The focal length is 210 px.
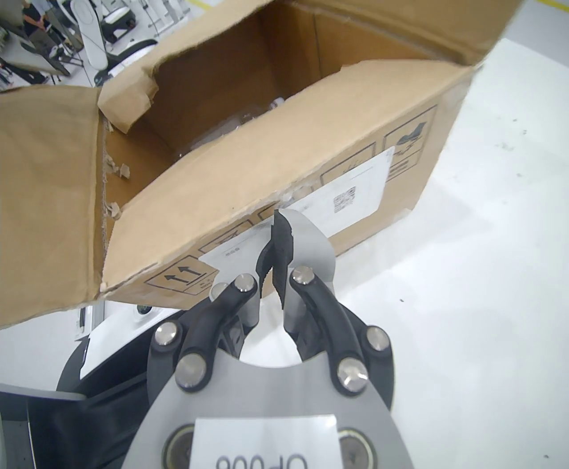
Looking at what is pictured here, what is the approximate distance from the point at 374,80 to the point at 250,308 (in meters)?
0.158

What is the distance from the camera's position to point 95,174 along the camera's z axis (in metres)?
0.168

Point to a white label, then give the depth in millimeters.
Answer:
(352,195), 149 millimeters

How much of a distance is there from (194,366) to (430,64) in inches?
7.55

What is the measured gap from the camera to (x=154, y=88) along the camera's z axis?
0.191 metres

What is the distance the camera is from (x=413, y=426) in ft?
0.537

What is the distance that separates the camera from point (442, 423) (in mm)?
158

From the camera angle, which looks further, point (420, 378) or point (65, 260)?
point (420, 378)

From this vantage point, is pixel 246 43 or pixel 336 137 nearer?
pixel 336 137

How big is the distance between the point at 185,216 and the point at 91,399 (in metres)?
0.742

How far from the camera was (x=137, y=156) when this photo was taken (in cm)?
23.0

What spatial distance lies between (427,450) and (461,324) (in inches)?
4.20

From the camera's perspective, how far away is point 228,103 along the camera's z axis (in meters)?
0.296

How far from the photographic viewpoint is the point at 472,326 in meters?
0.176

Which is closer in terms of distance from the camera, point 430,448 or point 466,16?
point 466,16

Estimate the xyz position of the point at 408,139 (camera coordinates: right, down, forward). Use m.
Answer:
(0.083, -0.056, 0.127)

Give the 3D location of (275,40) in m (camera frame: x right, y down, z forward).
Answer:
(0.002, -0.227, 0.245)

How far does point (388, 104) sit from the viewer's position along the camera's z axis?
0.379 feet
